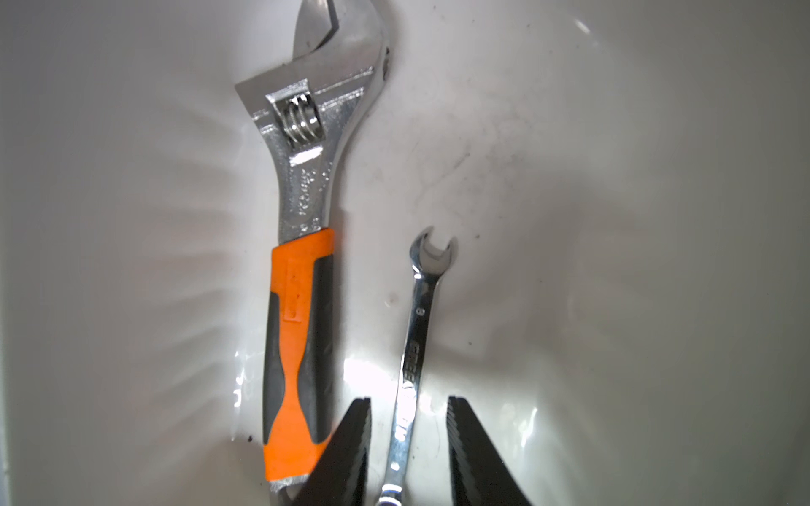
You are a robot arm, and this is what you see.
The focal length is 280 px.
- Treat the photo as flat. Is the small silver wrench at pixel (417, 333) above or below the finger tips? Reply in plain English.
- In the photo, the small silver wrench at pixel (417, 333) is above the finger tips.
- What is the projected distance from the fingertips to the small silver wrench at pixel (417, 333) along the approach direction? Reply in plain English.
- 2.6 cm forward.
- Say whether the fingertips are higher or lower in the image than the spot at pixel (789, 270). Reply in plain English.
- In the image, the fingertips appear lower than the spot at pixel (789, 270).
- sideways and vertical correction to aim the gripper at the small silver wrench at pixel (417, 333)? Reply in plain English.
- Adjust 0.4 cm right and 0.9 cm up.
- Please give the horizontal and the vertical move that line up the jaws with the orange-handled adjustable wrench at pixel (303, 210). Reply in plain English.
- Go 3.9 cm left and 5.3 cm up.
